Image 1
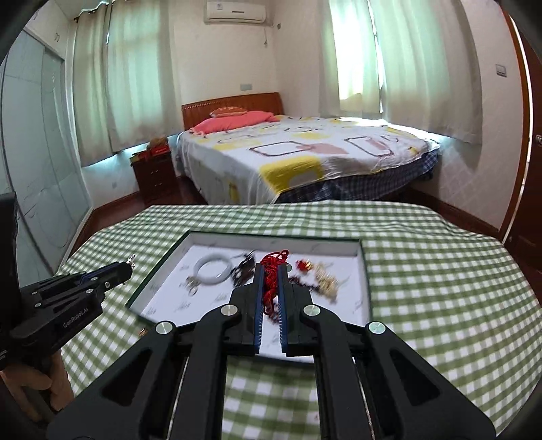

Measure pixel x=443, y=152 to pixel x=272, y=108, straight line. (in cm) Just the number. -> 222.4
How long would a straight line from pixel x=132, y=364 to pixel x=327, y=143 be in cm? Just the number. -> 98.4
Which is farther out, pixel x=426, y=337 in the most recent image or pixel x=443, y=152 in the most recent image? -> pixel x=443, y=152 in the most recent image
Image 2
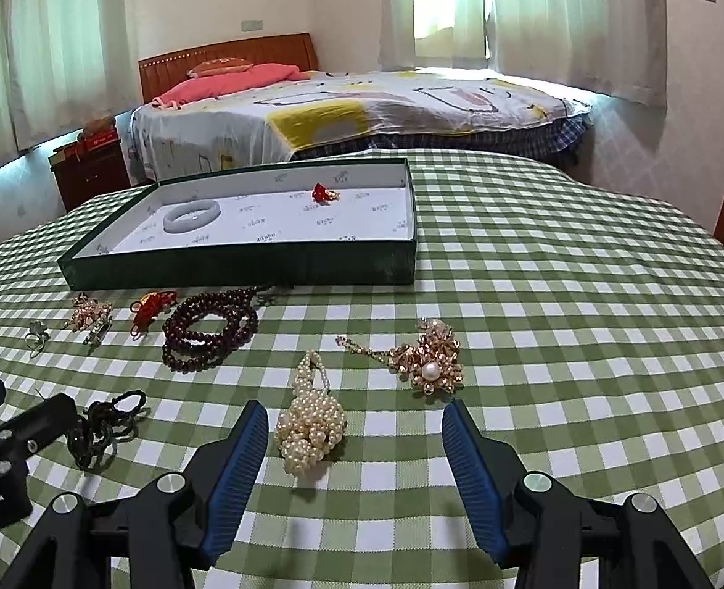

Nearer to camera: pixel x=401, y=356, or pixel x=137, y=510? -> pixel x=137, y=510
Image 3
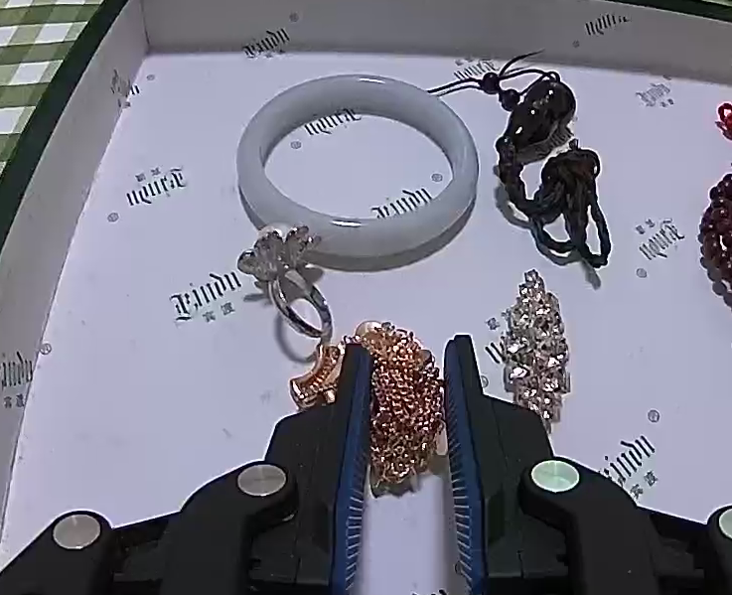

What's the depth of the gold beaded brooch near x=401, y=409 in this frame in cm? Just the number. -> 12.9
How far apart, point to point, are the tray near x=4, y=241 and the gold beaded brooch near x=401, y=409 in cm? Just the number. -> 9.8
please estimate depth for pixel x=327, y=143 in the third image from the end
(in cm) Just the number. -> 89.2
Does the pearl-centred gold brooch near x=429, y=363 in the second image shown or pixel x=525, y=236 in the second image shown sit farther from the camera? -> pixel x=525, y=236 in the second image shown
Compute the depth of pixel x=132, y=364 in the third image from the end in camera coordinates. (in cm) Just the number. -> 4.5
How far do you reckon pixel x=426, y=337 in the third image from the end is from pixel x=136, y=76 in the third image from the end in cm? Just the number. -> 284.3
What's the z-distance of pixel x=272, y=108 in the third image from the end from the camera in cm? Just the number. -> 261.7
